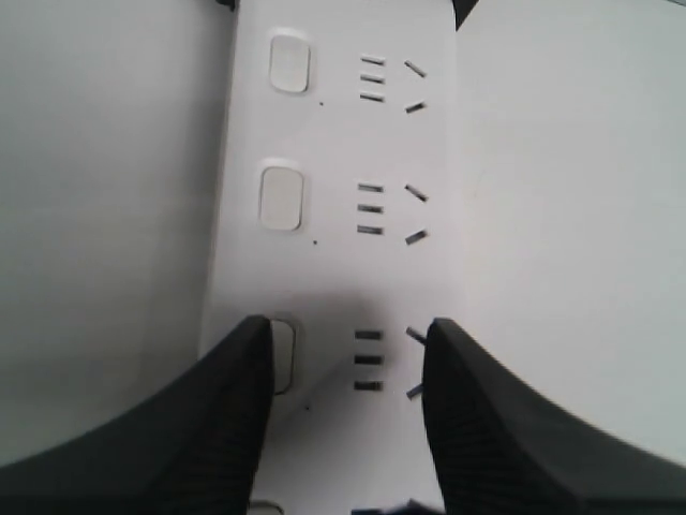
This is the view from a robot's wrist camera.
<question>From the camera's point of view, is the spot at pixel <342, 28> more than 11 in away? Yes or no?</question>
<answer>no</answer>
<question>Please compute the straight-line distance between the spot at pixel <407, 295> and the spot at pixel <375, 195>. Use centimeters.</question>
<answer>2.9</answer>
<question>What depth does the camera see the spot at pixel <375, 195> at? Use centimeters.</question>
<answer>15.0</answer>
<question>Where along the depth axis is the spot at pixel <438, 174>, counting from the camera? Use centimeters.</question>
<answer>15.8</answer>
